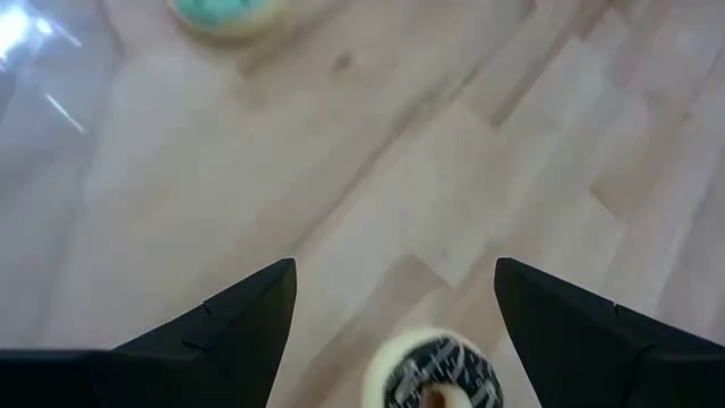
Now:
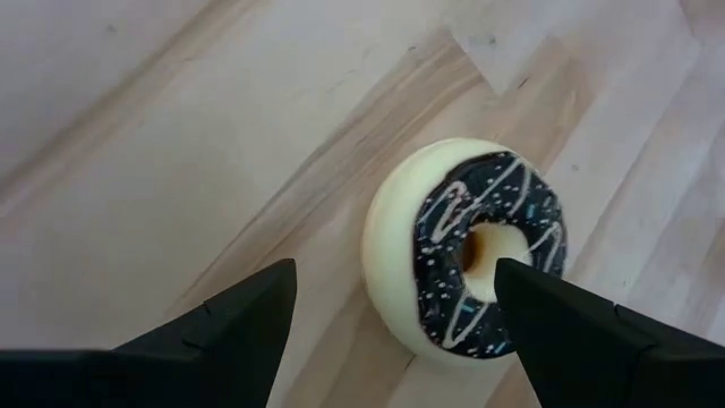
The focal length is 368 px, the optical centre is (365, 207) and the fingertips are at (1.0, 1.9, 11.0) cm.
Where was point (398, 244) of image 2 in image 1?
[376, 405]
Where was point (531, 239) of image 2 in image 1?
[471, 397]
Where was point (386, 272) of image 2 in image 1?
out of view
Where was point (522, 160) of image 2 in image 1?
[457, 342]
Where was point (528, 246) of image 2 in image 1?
[471, 403]
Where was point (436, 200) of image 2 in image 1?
[397, 374]
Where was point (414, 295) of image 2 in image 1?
out of view
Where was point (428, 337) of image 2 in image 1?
out of view
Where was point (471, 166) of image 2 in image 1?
[420, 349]
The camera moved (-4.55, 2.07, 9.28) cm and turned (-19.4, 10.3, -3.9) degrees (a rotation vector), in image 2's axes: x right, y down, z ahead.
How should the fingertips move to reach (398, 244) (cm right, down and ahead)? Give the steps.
Same point in image 1: (376, 405)
Lens distortion: small
Corrected for the turn = (376, 405) rotated by (19.4, -10.3, 3.9) degrees = (303, 264)
Parallax in x = 303 - 398 = -95 px
Pixels from centre = 303 - 365 = -62 px
Depth = (focal length * move right - pixels from centre * move ahead) / parallax = (368 * (-4.55) - (-62) * 9.28) / (-95) = (-1674.4 - (-575.36)) / (-95) = -1099.04 / (-95) = 11.6 cm
Right of the camera = (x - centre x) * depth / focal length = (398 - 365) * 11.6 / 368 = 1.0 cm
Down from the camera = (y - centre y) * depth / focal length = (244 - 207) * 11.6 / 368 = 1.2 cm
Offset = (right, down, depth) - fingertips = (1.0, 1.2, 11.6) - (1.0, 1.9, 11.0) = (0.0, -0.7, 0.6) cm
Between the fingers? maybe
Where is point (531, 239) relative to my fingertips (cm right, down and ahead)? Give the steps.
Same point in image 1: (471, 397)
Lens distortion: small
Corrected for the turn = (471, 397) rotated by (19.4, -10.3, 3.9) degrees = (387, 258)
Parallax in x = 387 - 531 = -144 px
Pixels from centre = 387 - 365 = 22 px
Depth = (focal length * move right - pixels from centre * move ahead) / parallax = (368 * (-4.55) - 22 * 9.28) / (-144) = (-1674.4 - 204.16) / (-144) = -1878.56 / (-144) = 13.0 cm
Right of the camera = (x - centre x) * depth / focal length = (531 - 365) * 13.0 / 368 = 5.9 cm
Down from the camera = (y - centre y) * depth / focal length = (239 - 207) * 13.0 / 368 = 1.1 cm
Offset = (right, down, depth) - fingertips = (5.9, 1.1, 13.0) - (1.0, 1.9, 11.0) = (4.9, -0.8, 2.0) cm
Between the fingers? no
